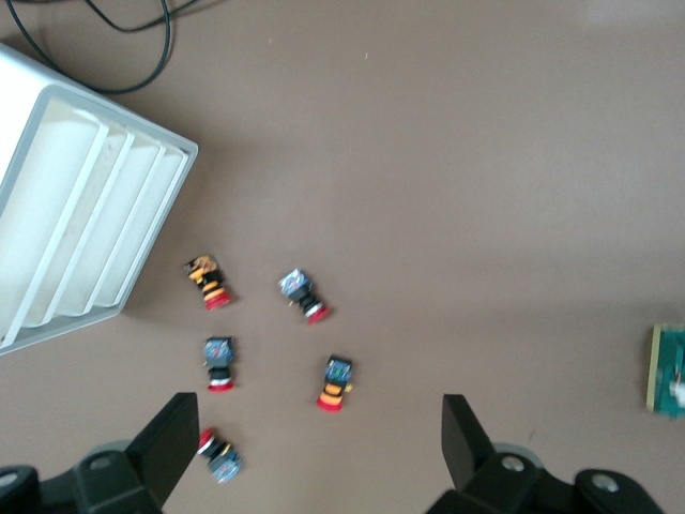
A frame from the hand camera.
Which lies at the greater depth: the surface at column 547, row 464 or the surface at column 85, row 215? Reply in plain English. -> I think the surface at column 547, row 464.
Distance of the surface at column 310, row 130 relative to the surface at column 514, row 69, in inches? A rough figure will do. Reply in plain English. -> approx 12 inches
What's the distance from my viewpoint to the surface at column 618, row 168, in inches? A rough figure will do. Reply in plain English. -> Close to 23 inches.
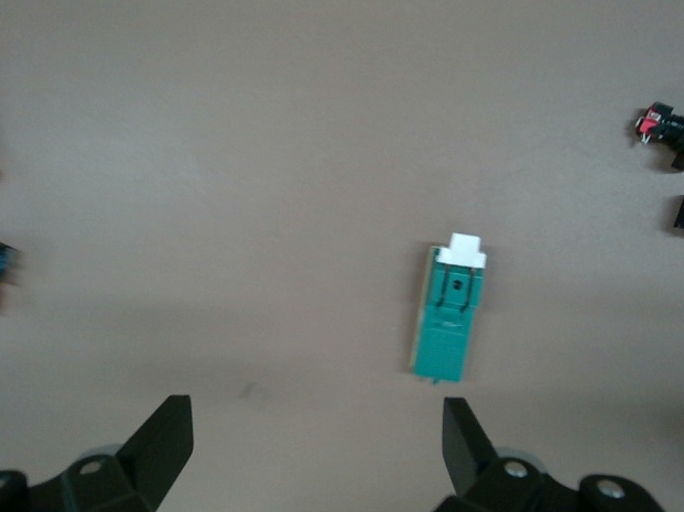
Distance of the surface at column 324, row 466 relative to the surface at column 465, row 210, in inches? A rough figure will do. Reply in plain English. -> approx 11 inches
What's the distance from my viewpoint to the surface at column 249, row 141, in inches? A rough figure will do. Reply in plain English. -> Close to 17 inches.
